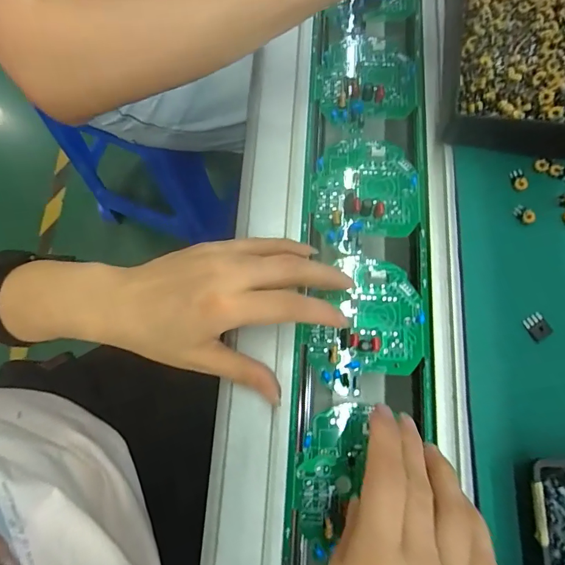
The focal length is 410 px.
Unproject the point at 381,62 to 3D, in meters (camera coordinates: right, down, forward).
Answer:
(0.085, -0.190, 0.351)

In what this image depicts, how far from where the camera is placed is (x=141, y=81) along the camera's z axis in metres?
0.290

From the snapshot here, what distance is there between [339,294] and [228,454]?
13.1 cm

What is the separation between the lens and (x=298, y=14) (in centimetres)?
26.7

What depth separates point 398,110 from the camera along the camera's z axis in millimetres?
341

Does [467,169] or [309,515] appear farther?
[467,169]

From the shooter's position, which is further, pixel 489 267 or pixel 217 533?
pixel 489 267

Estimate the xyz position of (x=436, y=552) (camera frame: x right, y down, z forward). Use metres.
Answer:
(0.067, 0.117, 0.177)

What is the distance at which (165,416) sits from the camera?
19.91 inches

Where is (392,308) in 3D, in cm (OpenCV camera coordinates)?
(7.9, 1.9, 29.4)

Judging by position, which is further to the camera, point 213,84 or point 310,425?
point 213,84

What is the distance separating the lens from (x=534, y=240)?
0.294 m

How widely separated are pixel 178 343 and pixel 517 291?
0.772 ft

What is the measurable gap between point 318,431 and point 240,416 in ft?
0.175

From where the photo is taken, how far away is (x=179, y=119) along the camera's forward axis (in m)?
0.559

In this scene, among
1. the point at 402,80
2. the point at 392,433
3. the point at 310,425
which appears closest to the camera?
the point at 392,433

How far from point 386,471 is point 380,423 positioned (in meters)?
0.027

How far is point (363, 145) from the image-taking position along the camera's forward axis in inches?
13.03

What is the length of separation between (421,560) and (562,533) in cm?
11.2

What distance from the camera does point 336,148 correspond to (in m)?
0.332

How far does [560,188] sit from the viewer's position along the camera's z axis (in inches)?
11.94

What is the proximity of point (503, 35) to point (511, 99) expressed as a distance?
2.52 inches

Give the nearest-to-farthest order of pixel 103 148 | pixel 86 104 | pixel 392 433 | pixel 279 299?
pixel 392 433, pixel 279 299, pixel 86 104, pixel 103 148
